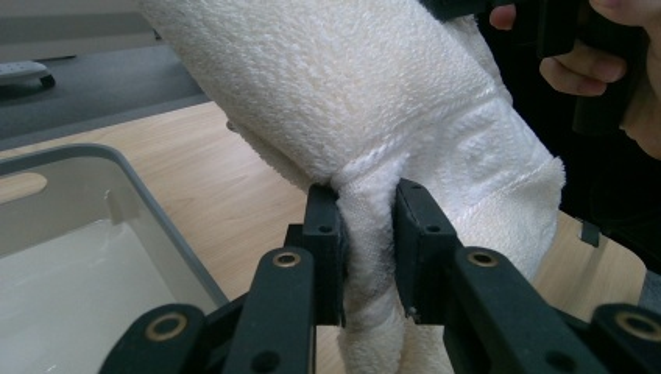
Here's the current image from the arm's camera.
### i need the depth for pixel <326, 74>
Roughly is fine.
0.09 m.

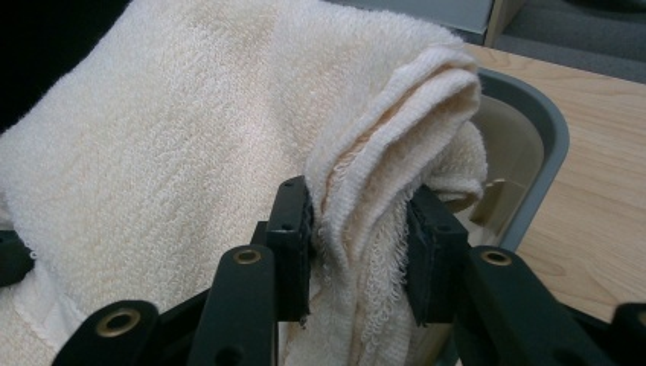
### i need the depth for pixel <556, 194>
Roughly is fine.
0.21 m.

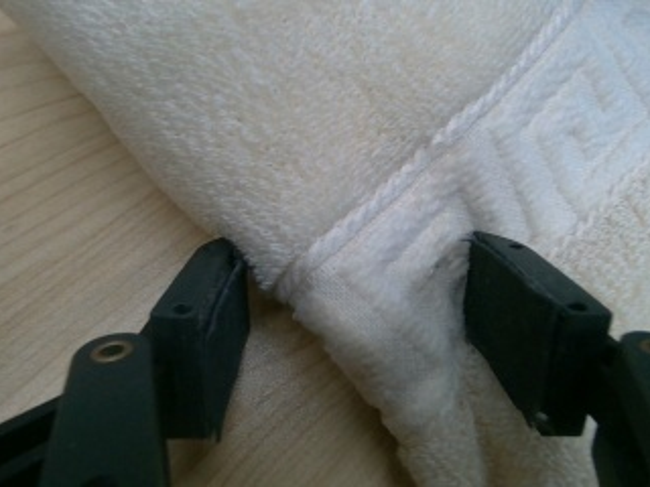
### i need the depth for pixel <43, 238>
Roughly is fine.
0.11 m.

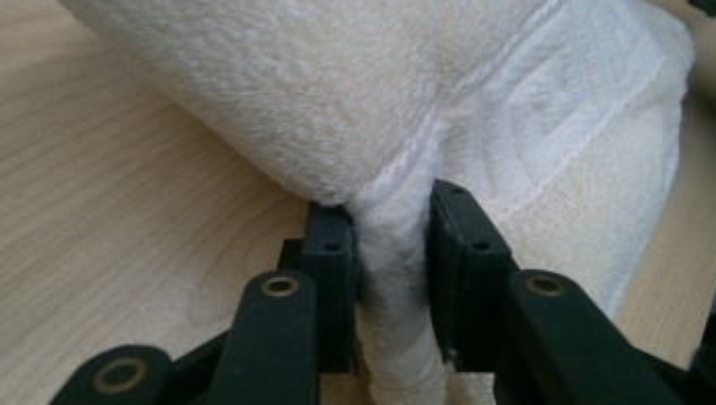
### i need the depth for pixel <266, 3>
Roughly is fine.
0.08 m.

